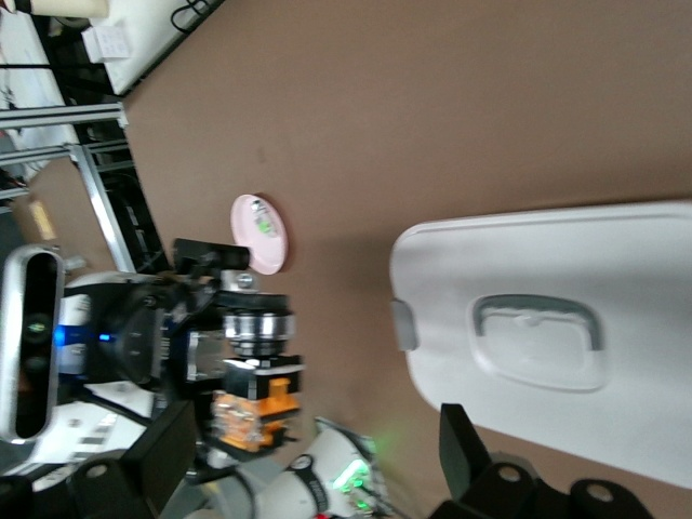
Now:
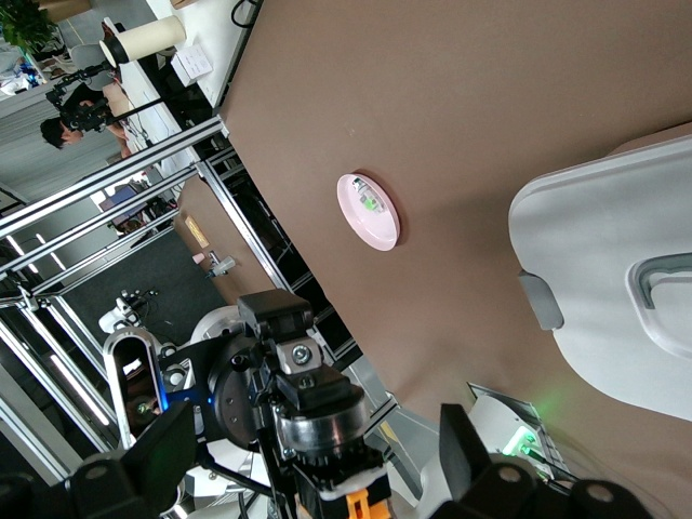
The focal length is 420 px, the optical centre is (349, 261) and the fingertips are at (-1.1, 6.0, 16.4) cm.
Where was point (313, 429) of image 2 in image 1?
[259, 325]
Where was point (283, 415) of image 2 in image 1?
[232, 313]
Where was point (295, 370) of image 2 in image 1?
[239, 289]
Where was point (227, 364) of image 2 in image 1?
[134, 304]
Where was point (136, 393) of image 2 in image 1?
[35, 314]
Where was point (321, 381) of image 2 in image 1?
[265, 294]
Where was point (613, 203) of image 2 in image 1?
[469, 251]
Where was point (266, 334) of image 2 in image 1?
[212, 263]
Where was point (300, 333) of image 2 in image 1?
[242, 267]
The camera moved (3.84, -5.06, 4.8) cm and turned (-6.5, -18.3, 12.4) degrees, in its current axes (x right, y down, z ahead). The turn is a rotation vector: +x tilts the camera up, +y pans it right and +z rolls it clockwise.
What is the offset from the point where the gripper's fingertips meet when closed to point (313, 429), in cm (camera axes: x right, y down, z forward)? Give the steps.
Match in image 1: (259, 325)
Lens distortion: small
With the camera's turn undone = (259, 325) rotated by (6.5, 18.3, -12.4) degrees = (404, 279)
Disparity in y = 279 − 429 = -150 px
Pixels from centre = 279 − 261 = 18 px
Depth = (focal length × move down − pixels from centre × move ahead) ÷ disparity = (420 × (-5.06) − 18 × 4.8) ÷ (-150) = (-2125.2 − 86.4) ÷ (-150) = -2211.6 ÷ (-150) = 14.7 cm
Right of the camera = (x − centre x) × depth ÷ focal length = (313 − 349) × 14.7 ÷ 420 = -1.3 cm
Down from the camera = (y − centre y) × depth ÷ focal length = (429 − 261) × 14.7 ÷ 420 = 5.9 cm
Offset = (right, down, depth) − fingertips = (-1.3, 5.9, 14.7) − (-1.1, 6.0, 16.4) = (-0.2, -0.1, -1.7) cm
Would closing now pinch that exact spot? yes
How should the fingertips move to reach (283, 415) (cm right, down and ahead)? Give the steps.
Match in image 1: (232, 313)
Lens distortion: small
With the camera's turn undone = (232, 313) rotated by (6.5, 18.3, -12.4) degrees = (377, 273)
Disparity in y = 273 − 415 = -142 px
Pixels from centre = 273 − 261 = 12 px
Depth = (focal length × move down − pixels from centre × move ahead) ÷ disparity = (420 × (-5.06) − 12 × 4.8) ÷ (-142) = (-2125.2 − 57.6) ÷ (-142) = -2182.8 ÷ (-142) = 15.4 cm
Right of the camera = (x − centre x) × depth ÷ focal length = (283 − 349) × 15.4 ÷ 420 = -2.4 cm
Down from the camera = (y − centre y) × depth ÷ focal length = (415 − 261) × 15.4 ÷ 420 = 5.6 cm
Offset = (right, down, depth) − fingertips = (-2.4, 5.6, 15.4) − (-1.1, 6.0, 16.4) = (-1.3, -0.4, -1.0) cm
Would closing now pinch that exact spot? yes
